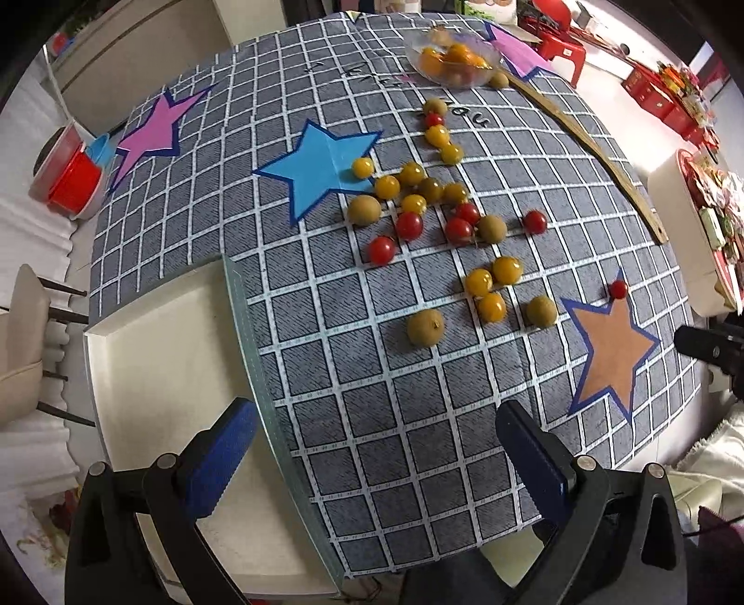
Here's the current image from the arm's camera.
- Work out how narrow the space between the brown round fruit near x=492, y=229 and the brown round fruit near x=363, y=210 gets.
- 8.0 cm
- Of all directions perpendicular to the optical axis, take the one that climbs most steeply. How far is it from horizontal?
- 13 deg
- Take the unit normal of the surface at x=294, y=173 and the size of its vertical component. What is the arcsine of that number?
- 90 deg
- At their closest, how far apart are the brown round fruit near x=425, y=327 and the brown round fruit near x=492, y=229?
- 7.5 cm
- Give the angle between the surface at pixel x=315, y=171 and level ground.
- 0 deg
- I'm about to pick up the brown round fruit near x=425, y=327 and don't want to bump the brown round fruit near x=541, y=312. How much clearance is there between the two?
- 7.4 cm
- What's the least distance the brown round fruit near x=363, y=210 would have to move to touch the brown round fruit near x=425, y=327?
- 7.9 cm
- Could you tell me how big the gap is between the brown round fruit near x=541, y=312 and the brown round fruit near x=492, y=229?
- 5.3 cm
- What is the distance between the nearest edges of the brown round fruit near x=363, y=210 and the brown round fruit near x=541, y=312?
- 13.7 cm
